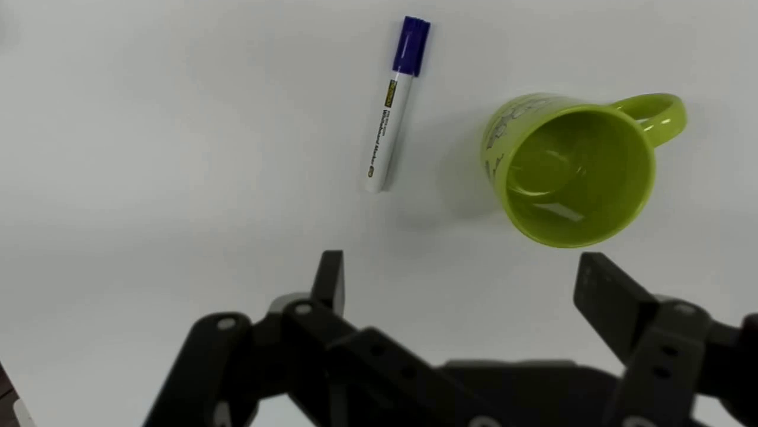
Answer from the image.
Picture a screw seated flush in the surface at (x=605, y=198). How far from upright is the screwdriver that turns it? 87 deg
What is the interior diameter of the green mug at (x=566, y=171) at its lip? 3.2 in
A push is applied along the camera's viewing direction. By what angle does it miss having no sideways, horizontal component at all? 21 deg
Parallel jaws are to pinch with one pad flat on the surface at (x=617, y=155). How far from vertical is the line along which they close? 86 deg
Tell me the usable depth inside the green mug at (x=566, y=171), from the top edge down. 3.6 in
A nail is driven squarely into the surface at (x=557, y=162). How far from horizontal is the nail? 85 deg
